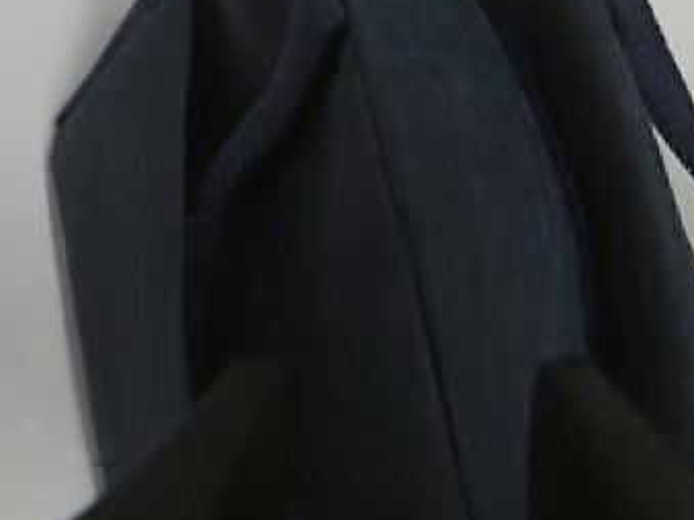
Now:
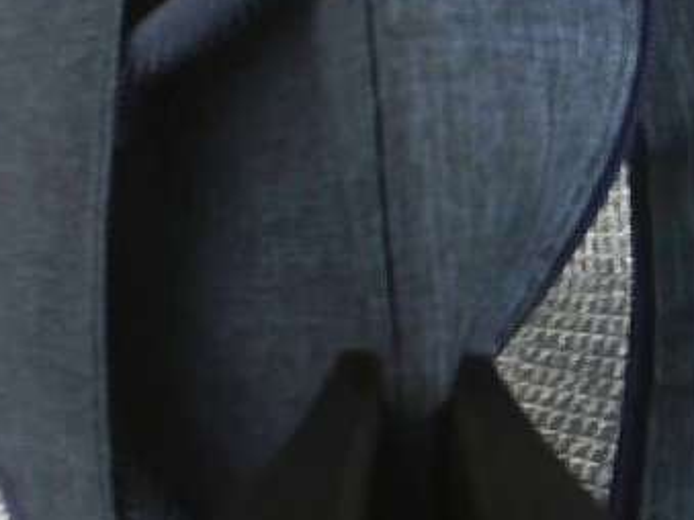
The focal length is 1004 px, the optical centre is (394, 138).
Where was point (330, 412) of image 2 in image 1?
on the gripper
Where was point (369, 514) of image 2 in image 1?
on the gripper
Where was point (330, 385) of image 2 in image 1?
on the gripper
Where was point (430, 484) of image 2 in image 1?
on the gripper
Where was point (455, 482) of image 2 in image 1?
on the gripper
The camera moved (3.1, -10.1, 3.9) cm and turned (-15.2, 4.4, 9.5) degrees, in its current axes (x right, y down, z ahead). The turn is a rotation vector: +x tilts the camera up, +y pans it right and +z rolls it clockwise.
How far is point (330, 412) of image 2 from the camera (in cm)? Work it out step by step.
Same point in image 1: it moves with the camera, so can't triangulate
Depth ≈ 10.0 cm
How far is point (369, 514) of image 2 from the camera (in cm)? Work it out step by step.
Same point in image 1: it moves with the camera, so can't triangulate
Depth ≈ 8.1 cm
